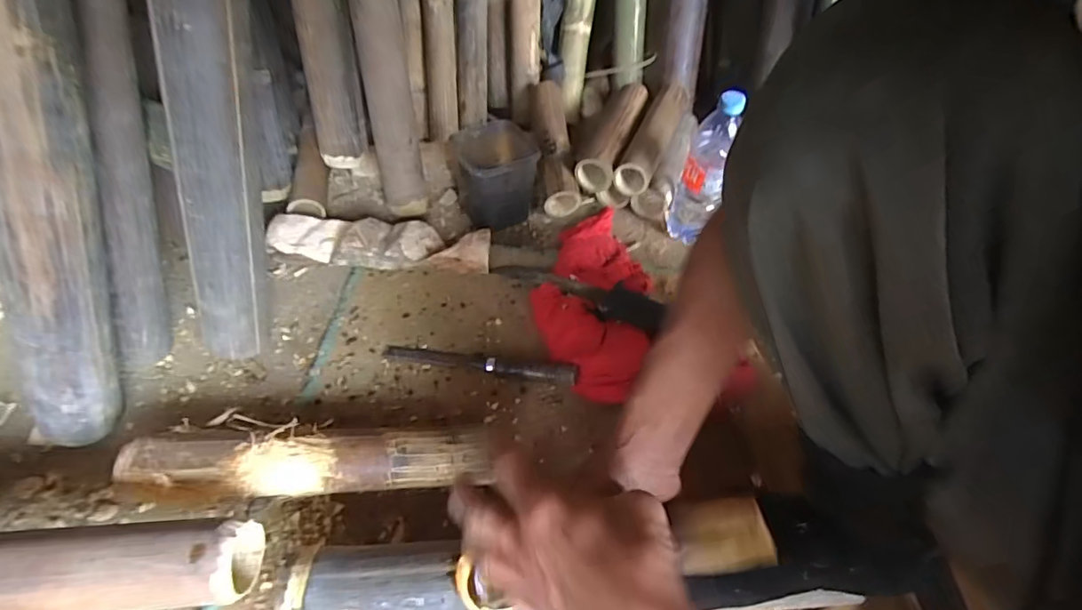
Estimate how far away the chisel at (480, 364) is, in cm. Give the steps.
Opposite edges: (383, 353), (577, 375)
Real size ~ 24.1 cm
Size in the image = sqrt((577 - 383)**2 + (375 - 353)**2) = 195 px
Focal length ~ 520 px
Distance = focal length * real size / size in the image = 520 * 24.1 / 195 = 64.3 cm
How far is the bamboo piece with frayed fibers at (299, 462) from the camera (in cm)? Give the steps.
Opposite edges: (112, 467), (489, 459)
Real size ~ 38.1 cm
Size in the image = sqrt((489 - 112)**2 + (467 - 459)**2) = 377 px
Distance = focal length * real size / size in the image = 520 * 38.1 / 377 = 52.6 cm
